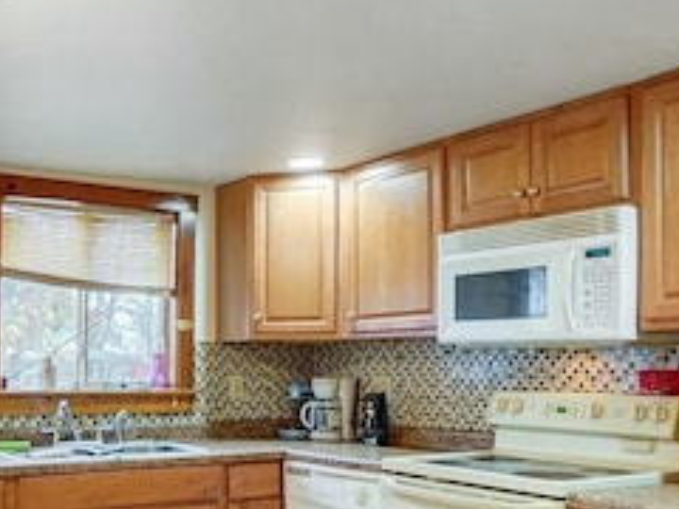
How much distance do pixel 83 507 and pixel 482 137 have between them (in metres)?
2.02

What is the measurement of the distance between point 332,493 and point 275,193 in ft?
4.62

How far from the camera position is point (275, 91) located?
2.86 metres

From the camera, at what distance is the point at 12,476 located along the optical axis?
9.47ft

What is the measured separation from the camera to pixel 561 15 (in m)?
2.39

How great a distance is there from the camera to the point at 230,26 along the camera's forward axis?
231 cm

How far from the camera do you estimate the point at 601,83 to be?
9.63ft

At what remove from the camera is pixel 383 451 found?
3.60 m

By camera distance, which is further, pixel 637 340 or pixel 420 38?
pixel 637 340

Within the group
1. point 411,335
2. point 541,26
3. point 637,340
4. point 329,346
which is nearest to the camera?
point 541,26

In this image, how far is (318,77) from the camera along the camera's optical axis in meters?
2.75

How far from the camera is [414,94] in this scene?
117 inches

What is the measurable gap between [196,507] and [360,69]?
1.78 meters

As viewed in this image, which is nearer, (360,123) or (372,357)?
(360,123)

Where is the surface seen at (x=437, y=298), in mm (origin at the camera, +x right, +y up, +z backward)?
(355, -182, -3418)

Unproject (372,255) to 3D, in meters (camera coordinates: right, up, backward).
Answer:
(0.12, -0.02, -3.73)

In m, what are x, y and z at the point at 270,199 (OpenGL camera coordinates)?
(-0.33, 0.24, -4.00)

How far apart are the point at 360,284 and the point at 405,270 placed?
0.25 metres

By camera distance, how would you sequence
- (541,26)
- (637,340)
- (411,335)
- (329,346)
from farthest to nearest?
(329,346) > (411,335) > (637,340) > (541,26)

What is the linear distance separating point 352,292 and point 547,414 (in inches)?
38.9

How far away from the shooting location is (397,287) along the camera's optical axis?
11.9 feet

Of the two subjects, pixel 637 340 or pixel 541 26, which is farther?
pixel 637 340

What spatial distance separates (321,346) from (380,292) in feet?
2.83
